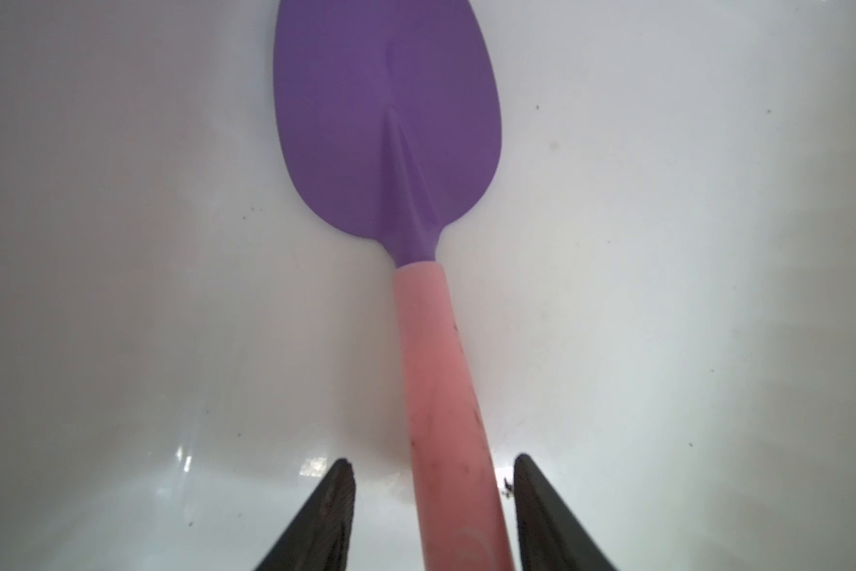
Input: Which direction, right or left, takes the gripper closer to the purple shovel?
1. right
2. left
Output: 2. left
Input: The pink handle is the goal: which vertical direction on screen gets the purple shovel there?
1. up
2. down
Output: 2. down
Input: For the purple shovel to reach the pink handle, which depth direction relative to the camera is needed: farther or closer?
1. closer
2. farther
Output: 1. closer
